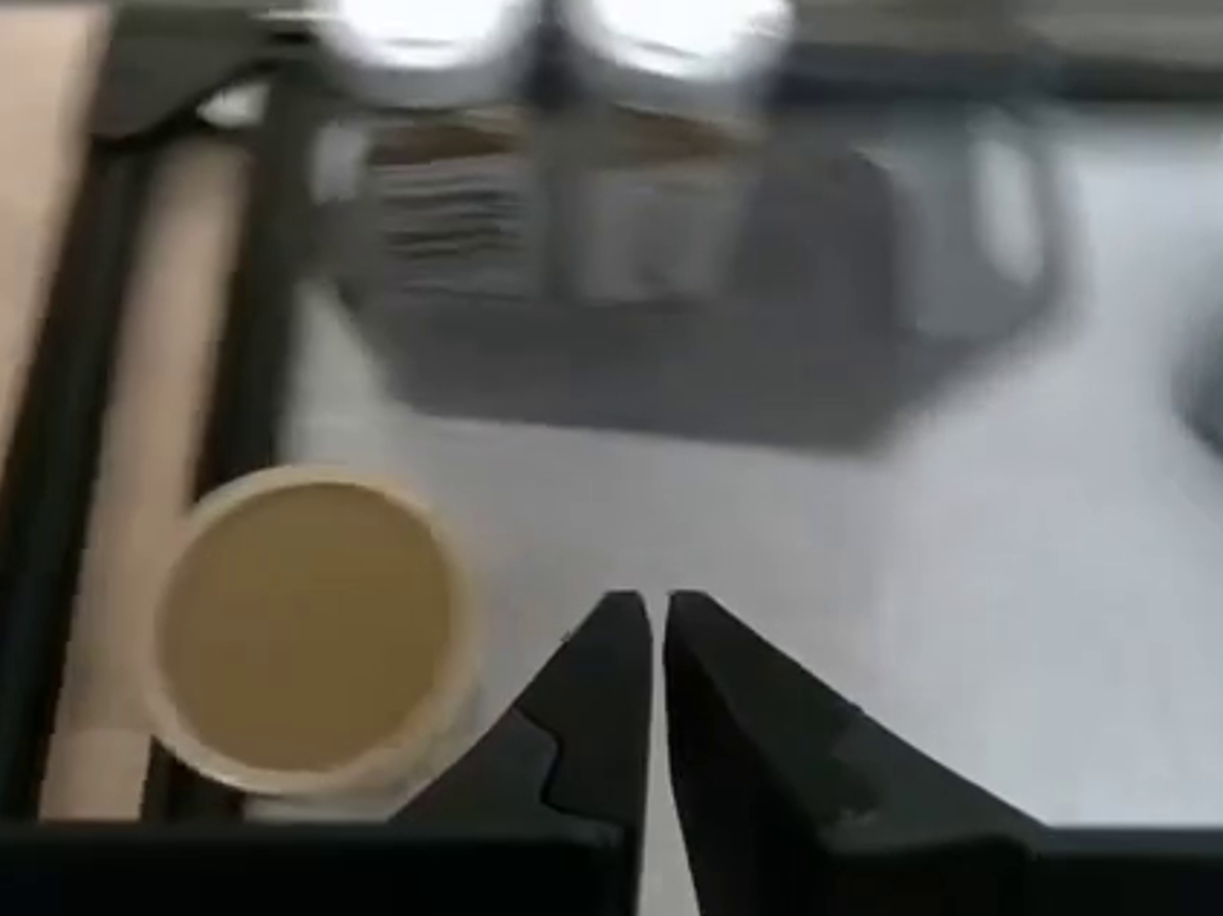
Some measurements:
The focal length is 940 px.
- gripper opening for the tan-topped jar at <307, 628>: 0.060 metres
- camera depth of the tan-topped jar at <307, 628>: 0.175 metres
